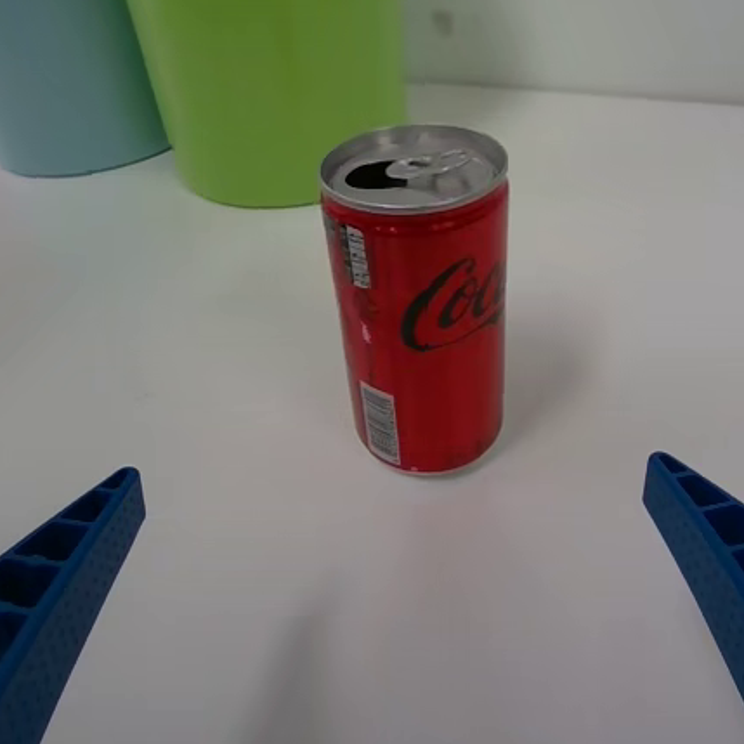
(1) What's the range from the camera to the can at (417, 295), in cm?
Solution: 17.9 cm
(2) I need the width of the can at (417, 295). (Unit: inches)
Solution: 1.9 in
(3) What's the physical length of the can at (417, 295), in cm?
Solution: 10.9 cm
